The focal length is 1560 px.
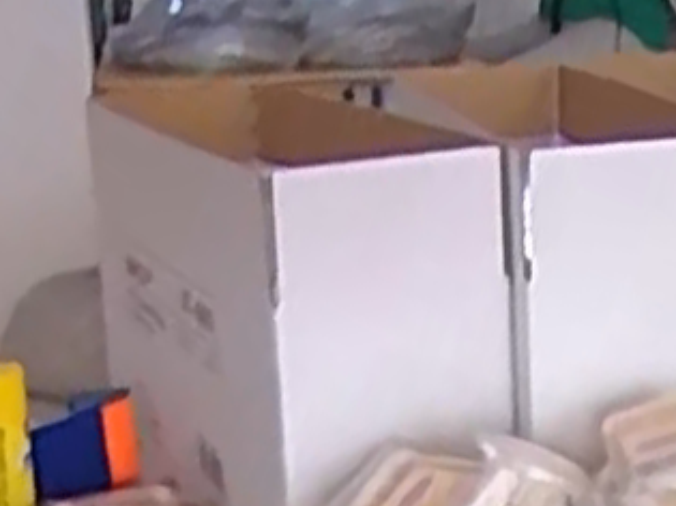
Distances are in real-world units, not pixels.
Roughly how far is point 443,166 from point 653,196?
12.2 centimetres

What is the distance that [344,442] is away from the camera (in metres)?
0.90

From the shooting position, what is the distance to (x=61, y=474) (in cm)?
103.4

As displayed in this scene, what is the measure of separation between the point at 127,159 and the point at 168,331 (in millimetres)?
123

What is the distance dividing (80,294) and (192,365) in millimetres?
1760

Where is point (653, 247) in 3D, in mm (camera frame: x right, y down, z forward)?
(172, -3, 844)

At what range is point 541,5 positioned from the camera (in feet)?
9.61

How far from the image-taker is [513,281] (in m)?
0.82

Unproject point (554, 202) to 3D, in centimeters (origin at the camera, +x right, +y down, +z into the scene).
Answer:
(12.1, -2.8, 86.3)

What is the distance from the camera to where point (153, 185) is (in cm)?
97.1

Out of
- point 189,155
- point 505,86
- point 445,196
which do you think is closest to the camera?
point 445,196

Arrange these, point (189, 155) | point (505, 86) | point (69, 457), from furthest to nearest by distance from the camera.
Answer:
1. point (505, 86)
2. point (69, 457)
3. point (189, 155)

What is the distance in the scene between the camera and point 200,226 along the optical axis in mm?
884

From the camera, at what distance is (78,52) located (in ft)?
9.10

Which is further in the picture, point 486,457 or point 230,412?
point 230,412

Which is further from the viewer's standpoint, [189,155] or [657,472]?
[189,155]

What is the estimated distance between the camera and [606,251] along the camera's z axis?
87.0cm

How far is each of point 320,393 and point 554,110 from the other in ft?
1.33

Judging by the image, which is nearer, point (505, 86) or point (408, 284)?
point (408, 284)

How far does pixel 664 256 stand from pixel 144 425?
1.327ft

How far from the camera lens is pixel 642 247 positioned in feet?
2.79

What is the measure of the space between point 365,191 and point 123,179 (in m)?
0.26

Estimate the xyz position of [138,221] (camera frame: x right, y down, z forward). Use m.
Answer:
(-0.129, -0.020, 1.012)
